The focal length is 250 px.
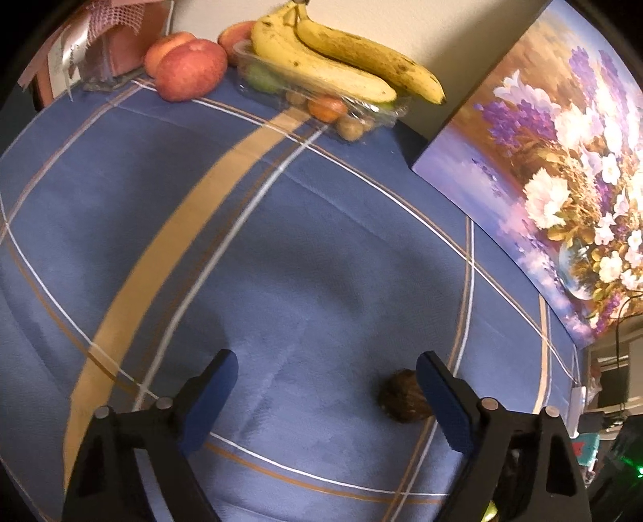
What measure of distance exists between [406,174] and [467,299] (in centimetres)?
13.8

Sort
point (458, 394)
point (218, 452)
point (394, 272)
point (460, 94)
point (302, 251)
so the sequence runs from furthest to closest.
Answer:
point (460, 94), point (394, 272), point (302, 251), point (218, 452), point (458, 394)

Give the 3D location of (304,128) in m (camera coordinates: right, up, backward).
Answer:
(-0.020, 0.146, -0.200)

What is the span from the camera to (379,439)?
139mm

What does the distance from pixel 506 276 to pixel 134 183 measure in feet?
1.270

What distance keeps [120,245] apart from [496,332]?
0.328 metres

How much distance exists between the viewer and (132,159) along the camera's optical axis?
0.134 metres

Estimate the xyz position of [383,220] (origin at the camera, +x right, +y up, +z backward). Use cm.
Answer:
(4.8, 5.0, -19.3)

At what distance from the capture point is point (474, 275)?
0.706 feet

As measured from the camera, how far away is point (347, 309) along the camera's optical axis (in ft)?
0.520

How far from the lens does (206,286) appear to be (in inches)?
5.21

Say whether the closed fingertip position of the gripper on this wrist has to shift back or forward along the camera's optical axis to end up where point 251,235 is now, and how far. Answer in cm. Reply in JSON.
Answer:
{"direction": "forward", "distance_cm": 2.1}

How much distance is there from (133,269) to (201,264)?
0.152 feet

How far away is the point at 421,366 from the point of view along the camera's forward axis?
0.104 meters

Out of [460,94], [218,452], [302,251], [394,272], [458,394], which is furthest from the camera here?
[460,94]

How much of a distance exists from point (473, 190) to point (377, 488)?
0.962 feet

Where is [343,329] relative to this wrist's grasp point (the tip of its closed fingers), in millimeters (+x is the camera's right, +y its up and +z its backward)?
(12, 5, -23)

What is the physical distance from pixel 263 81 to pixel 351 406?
293 mm

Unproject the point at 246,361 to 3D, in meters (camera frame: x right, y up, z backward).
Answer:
(-0.044, -0.044, -0.128)

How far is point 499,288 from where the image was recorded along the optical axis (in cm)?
22.9

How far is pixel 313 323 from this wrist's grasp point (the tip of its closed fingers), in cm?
2.1

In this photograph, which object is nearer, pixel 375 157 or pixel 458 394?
pixel 458 394

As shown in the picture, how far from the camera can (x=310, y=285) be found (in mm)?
155

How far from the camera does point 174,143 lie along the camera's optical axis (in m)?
0.151

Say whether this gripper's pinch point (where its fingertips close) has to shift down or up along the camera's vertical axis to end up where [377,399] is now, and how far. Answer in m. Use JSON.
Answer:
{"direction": "down", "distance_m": 0.042}

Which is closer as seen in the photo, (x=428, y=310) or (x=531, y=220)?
(x=428, y=310)
